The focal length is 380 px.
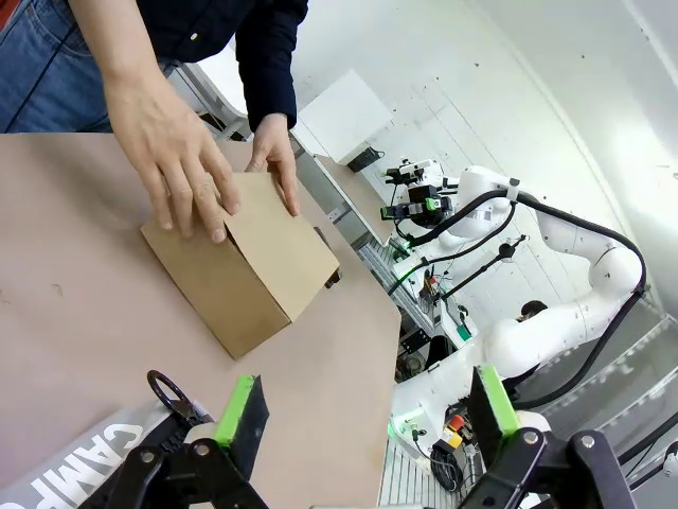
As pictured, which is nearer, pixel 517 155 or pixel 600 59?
pixel 600 59

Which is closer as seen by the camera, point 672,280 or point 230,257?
point 230,257

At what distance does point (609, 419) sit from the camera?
2.244 m

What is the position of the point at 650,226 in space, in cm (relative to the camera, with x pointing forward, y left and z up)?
(249.6, -264.9, 28.8)

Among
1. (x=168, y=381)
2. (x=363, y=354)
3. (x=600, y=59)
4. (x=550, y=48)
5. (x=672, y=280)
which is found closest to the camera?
(x=168, y=381)

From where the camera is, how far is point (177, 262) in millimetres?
386

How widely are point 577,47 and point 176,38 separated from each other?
2.607 m

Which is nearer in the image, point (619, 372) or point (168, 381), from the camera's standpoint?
point (168, 381)

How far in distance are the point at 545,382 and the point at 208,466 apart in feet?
12.815

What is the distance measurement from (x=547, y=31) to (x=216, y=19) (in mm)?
2665

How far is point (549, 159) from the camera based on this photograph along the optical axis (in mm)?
2897

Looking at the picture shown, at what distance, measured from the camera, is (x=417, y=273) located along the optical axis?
6.678ft

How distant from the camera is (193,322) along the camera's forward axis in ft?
1.240

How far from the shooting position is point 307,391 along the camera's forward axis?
1.545 feet

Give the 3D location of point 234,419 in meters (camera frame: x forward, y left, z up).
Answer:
(0.109, 0.032, -0.049)

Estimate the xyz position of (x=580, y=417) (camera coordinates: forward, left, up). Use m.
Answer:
(2.509, -1.950, -1.274)

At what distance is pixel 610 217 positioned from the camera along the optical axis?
2921mm

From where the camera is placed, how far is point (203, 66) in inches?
37.86

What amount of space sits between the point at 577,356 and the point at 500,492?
4042 millimetres

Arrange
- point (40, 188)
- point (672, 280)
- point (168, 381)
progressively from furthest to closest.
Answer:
point (672, 280), point (40, 188), point (168, 381)

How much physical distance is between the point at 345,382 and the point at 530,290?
3.313 metres

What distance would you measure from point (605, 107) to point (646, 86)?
1.878 feet

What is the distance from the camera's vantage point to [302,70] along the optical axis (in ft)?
9.238
